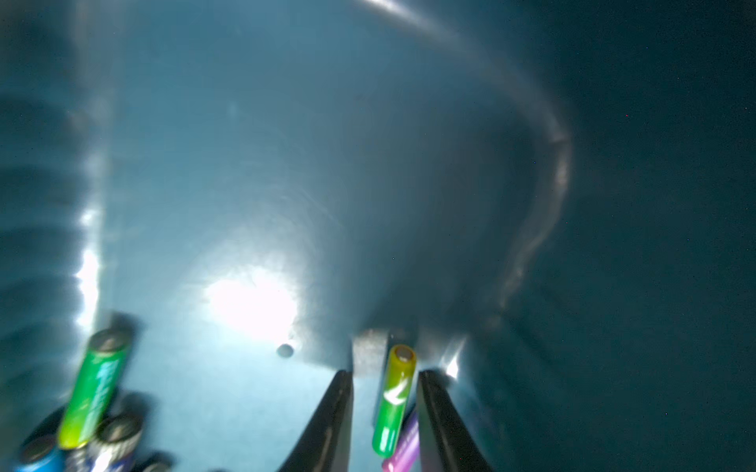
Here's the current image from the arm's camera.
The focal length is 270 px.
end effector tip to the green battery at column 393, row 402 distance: 0.9 centimetres
